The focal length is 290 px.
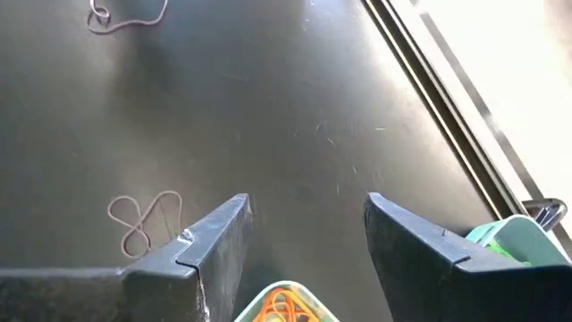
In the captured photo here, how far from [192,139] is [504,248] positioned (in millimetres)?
413

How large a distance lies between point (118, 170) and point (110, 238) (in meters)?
0.073

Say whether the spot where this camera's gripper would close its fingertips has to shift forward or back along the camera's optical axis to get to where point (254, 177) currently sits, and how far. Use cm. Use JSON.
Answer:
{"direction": "forward", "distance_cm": 23.8}

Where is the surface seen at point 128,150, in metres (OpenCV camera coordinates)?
(-0.179, -0.012, 0.329)

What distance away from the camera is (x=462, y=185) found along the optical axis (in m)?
0.396

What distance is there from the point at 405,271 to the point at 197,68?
36.5cm

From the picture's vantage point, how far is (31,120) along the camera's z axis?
1.051 feet

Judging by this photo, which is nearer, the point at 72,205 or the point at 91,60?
the point at 72,205

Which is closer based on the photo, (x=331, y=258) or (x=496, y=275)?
(x=496, y=275)

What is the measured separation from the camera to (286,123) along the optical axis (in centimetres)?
37.5

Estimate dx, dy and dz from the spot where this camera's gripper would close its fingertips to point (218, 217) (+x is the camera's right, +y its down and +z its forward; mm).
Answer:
(-29, -3, -27)

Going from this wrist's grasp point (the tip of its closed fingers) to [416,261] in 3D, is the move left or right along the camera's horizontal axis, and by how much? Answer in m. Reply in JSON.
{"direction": "right", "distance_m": 0.022}

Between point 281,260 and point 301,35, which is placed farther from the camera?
point 301,35

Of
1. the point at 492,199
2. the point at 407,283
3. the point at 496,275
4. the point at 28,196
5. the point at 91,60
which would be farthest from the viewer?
the point at 492,199

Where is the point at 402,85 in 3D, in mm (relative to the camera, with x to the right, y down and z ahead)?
(174, -113, 428)

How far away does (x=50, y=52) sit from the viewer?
34.7cm

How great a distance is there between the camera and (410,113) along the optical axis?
0.416 metres

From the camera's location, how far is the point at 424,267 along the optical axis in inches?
2.72

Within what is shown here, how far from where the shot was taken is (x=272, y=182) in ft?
1.147

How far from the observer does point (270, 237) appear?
33.0 centimetres

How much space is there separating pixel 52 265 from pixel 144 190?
0.108 metres

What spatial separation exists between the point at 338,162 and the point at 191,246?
0.320m

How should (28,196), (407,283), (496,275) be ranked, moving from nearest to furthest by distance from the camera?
(496,275)
(407,283)
(28,196)

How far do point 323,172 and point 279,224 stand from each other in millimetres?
85

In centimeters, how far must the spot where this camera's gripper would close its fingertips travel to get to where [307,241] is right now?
23.9

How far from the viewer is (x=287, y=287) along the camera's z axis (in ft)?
0.904

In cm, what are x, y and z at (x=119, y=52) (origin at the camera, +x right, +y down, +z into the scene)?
(-21.0, -13.8, 36.3)
